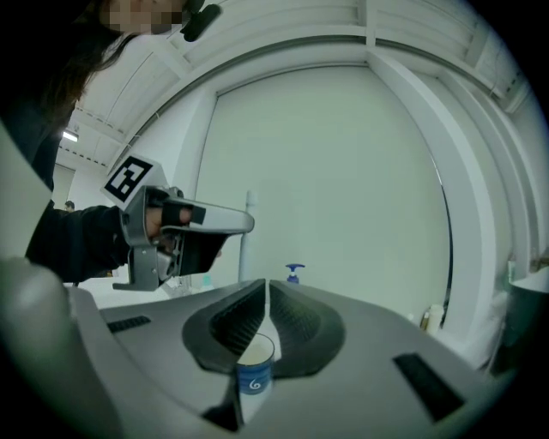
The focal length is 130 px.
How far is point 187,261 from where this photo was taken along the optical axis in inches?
5.75

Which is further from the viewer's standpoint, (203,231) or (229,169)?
(229,169)

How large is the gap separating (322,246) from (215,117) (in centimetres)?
124.6

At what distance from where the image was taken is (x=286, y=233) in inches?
23.08

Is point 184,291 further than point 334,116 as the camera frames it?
No

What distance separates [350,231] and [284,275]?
0.356m

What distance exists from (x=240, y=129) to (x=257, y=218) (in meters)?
0.635

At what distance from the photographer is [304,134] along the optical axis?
2.066ft

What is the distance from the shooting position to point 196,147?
788 millimetres

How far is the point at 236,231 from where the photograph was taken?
0.458ft

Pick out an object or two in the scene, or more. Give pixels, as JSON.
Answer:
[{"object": "toothbrush", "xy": [246, 257]}, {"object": "cup", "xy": [254, 369]}]

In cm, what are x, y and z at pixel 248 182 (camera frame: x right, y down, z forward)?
(-13.0, -19.6, 67.4)

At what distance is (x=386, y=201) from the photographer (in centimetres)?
48.2

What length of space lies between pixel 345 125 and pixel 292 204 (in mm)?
553

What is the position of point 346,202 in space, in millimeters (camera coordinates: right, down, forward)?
(335, -72, 535)

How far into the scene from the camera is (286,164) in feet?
2.077

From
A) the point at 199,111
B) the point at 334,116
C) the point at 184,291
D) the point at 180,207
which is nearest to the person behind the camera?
the point at 180,207

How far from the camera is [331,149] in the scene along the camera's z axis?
1.906 ft
